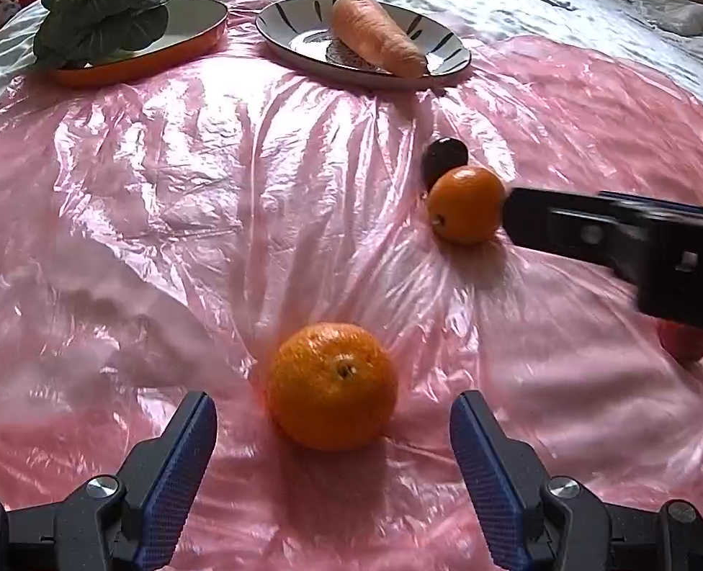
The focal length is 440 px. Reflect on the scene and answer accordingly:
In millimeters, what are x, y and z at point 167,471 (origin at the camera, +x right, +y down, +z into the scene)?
(-38, 39, 81)

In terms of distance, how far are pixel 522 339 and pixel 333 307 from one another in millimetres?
83

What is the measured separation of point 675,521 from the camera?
0.197 feet

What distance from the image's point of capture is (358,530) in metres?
0.129

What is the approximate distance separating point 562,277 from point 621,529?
0.518ft

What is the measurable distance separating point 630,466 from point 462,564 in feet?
0.277

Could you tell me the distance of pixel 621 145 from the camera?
304 mm

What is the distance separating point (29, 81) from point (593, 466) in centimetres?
44.5

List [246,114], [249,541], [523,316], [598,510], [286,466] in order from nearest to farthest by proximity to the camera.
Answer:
1. [598,510]
2. [249,541]
3. [286,466]
4. [523,316]
5. [246,114]

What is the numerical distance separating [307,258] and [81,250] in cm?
10.0

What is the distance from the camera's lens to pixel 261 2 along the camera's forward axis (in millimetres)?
372

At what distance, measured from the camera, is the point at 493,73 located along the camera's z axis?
1.120 ft

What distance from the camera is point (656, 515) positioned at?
67 millimetres

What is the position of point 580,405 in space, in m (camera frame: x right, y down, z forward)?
(0.095, 0.049, 0.161)

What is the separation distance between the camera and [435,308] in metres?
0.188

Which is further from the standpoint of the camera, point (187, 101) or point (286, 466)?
point (187, 101)

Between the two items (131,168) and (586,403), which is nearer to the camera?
(586,403)

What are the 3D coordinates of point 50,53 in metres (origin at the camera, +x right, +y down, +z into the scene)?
(-0.248, -0.195, 0.269)

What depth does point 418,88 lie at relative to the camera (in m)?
0.301

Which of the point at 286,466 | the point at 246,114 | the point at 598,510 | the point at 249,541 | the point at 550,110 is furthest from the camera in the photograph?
the point at 550,110

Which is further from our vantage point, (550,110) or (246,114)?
(550,110)

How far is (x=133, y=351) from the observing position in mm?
146

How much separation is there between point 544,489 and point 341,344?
8.4cm
